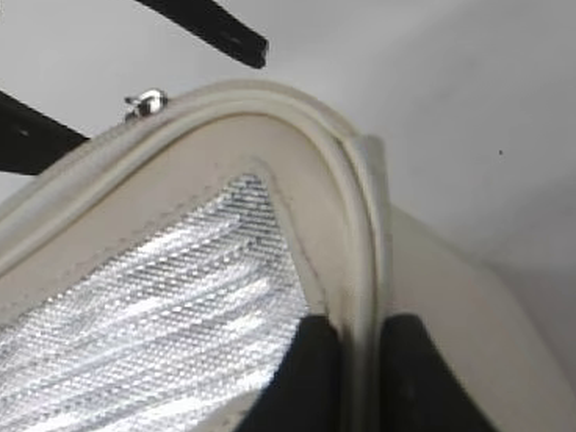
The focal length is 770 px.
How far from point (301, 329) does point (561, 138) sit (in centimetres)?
17.4

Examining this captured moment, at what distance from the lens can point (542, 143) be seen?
0.258 metres

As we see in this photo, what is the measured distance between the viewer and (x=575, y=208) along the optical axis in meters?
0.244

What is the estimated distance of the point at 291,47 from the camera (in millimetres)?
332

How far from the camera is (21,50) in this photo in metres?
0.434

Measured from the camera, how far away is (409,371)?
3.80 inches

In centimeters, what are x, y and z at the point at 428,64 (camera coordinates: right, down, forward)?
(5.4, -5.9, 29.4)

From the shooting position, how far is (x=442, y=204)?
0.271 meters

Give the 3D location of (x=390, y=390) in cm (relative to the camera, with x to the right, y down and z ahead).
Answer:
(1.3, 2.2, 9.6)

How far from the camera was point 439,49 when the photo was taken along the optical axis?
0.293 meters

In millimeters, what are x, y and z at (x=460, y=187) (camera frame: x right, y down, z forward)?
(62, -10, 269)

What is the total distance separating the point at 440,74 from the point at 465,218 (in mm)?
61

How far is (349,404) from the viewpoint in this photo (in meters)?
0.102

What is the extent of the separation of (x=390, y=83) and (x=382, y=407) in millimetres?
217

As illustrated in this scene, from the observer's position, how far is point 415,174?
0.281 m
